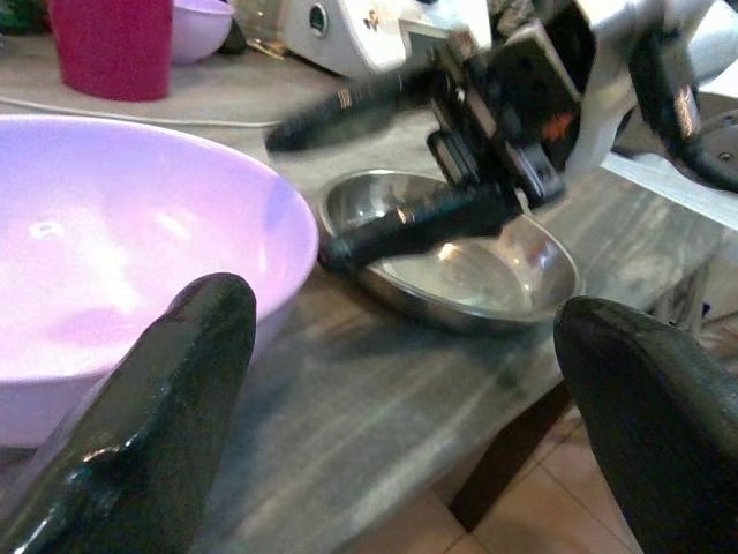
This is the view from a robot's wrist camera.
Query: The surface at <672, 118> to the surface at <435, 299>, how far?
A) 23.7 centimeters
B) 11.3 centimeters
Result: B
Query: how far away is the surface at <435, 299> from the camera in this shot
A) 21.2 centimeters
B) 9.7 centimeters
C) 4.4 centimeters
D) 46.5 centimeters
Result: A
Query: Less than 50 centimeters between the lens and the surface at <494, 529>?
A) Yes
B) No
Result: B
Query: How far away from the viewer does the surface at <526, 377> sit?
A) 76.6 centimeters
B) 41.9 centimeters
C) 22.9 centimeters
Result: C
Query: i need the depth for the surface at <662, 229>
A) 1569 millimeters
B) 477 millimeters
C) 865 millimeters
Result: B
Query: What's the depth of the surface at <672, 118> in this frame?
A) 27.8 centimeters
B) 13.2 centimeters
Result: B
